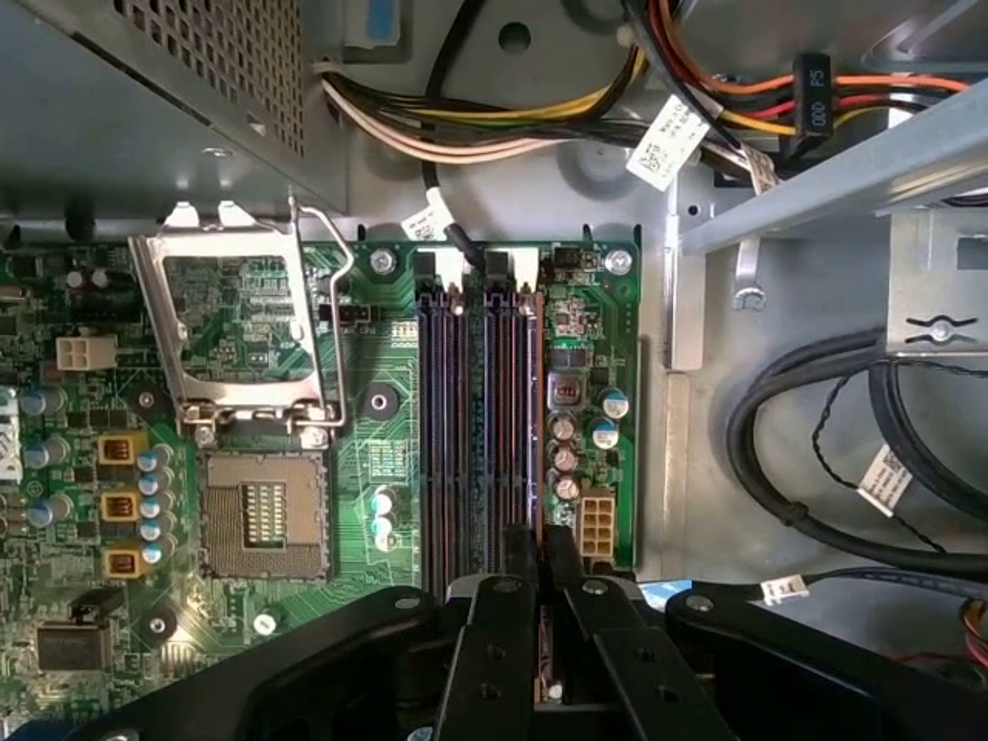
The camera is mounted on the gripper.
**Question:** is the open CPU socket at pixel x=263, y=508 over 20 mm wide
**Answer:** yes

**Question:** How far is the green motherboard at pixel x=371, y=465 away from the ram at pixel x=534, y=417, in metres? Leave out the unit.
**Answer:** 0.055

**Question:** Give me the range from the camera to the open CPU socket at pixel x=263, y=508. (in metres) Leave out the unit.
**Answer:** 0.194

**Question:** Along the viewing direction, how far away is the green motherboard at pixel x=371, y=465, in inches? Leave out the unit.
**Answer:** 7.6

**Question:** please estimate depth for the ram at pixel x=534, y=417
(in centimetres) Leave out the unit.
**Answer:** 18.1

